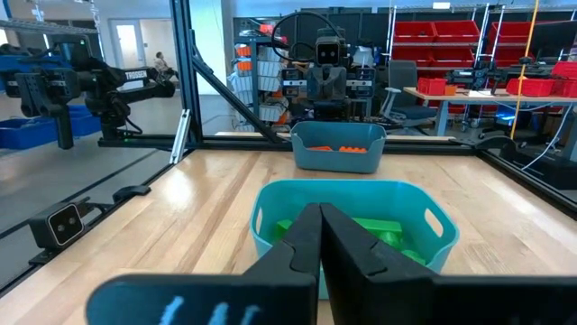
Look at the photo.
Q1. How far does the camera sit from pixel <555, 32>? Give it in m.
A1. About 3.45 metres

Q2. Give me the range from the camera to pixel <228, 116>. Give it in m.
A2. About 3.07 metres

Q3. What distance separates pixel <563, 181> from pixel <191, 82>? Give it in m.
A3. About 3.22 metres

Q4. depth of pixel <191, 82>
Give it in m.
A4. About 0.71 metres

